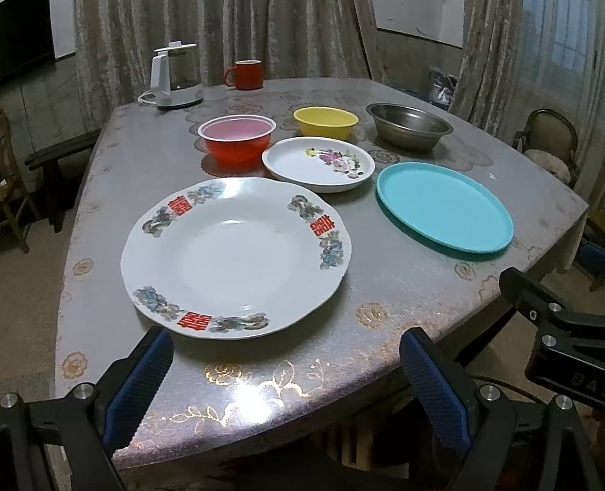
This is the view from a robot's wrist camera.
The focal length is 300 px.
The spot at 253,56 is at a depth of 1.71m.
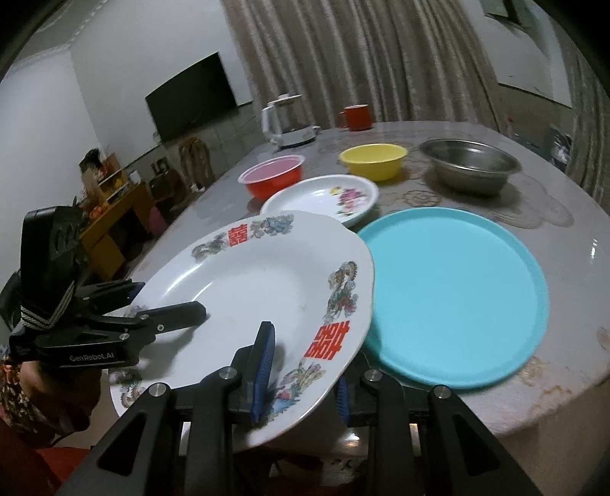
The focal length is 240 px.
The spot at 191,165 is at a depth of 2.09m.
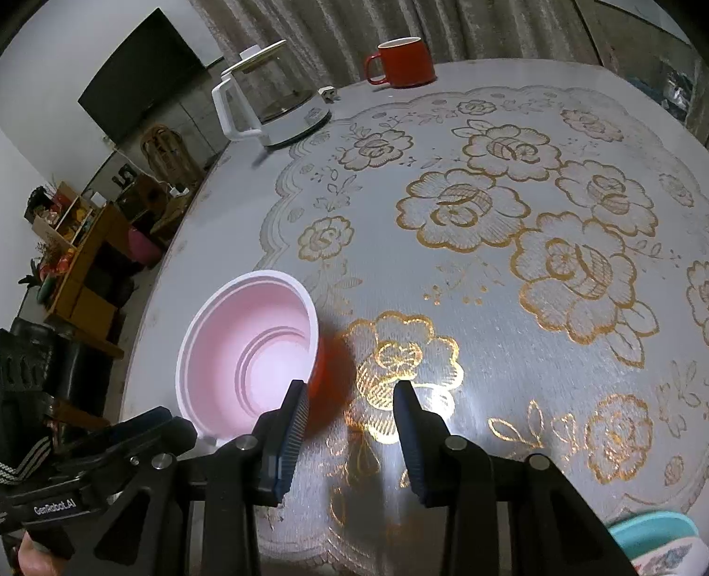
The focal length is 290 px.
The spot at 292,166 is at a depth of 0.37m.
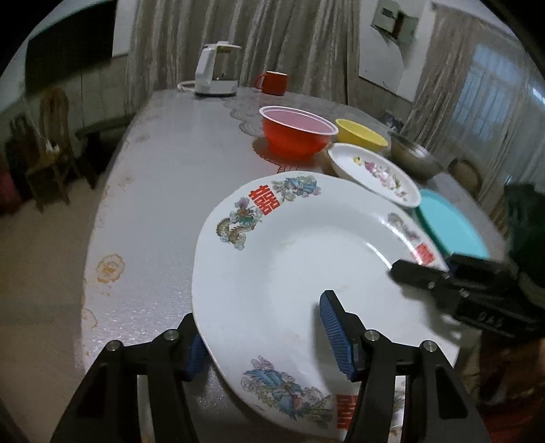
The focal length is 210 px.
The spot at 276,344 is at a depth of 0.10m.
